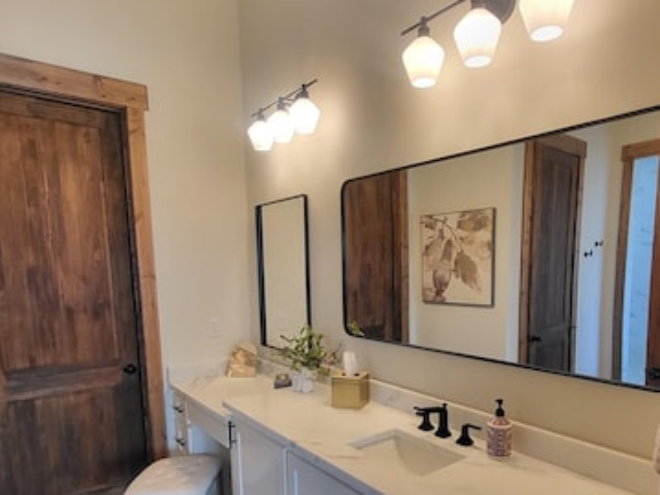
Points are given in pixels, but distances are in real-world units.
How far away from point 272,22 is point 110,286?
166 centimetres

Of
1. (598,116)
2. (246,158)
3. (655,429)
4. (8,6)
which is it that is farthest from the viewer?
(246,158)

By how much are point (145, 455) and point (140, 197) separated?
4.84 ft

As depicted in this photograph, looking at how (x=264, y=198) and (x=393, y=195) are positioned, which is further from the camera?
(x=264, y=198)

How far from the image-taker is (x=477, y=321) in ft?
5.43

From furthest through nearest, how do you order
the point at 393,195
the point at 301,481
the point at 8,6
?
the point at 8,6
the point at 393,195
the point at 301,481

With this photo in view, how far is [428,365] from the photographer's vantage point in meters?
1.86

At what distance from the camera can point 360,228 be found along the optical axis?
222 centimetres

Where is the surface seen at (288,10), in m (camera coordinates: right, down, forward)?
(-0.18, -1.16, 2.69)

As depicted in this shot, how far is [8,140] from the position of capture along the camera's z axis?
2.66 metres

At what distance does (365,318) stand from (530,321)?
2.84ft

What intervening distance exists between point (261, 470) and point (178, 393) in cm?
105

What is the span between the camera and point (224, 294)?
3.10m

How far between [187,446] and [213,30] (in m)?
2.38

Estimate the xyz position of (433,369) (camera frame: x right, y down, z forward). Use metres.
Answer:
(0.42, 0.49, 1.83)

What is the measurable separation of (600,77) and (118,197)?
8.07ft

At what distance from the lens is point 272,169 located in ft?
9.50

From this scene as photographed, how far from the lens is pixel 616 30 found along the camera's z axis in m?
1.27

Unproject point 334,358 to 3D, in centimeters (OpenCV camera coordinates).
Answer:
(3, 56, 238)

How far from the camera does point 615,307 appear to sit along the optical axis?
1.24 metres

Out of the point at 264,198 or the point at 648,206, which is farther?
the point at 264,198

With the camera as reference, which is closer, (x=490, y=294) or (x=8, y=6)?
(x=490, y=294)

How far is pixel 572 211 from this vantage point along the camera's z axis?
1375 mm
